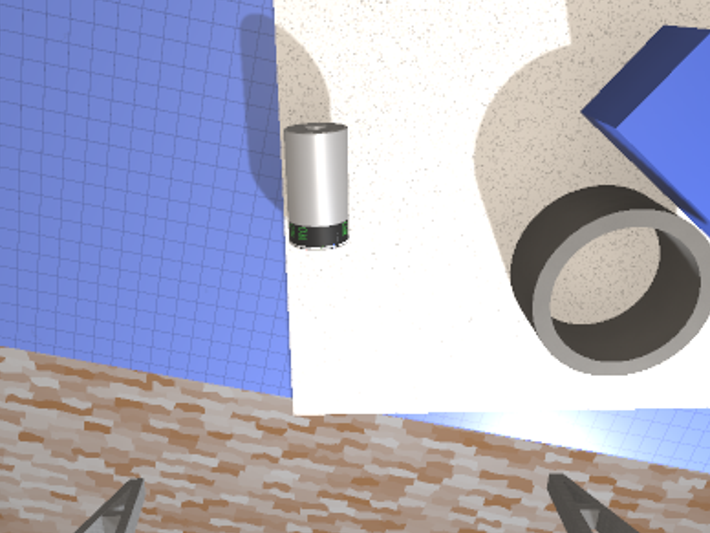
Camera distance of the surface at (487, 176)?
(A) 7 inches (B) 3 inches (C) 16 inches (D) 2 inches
C
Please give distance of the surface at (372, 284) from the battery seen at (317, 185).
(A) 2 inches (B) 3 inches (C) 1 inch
B
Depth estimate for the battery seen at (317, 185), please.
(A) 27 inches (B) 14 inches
B
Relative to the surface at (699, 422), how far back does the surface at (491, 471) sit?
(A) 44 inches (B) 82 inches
A
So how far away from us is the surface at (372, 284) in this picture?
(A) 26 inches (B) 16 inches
B
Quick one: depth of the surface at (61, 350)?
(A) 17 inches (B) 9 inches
A
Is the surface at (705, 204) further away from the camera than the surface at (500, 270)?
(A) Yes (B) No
B
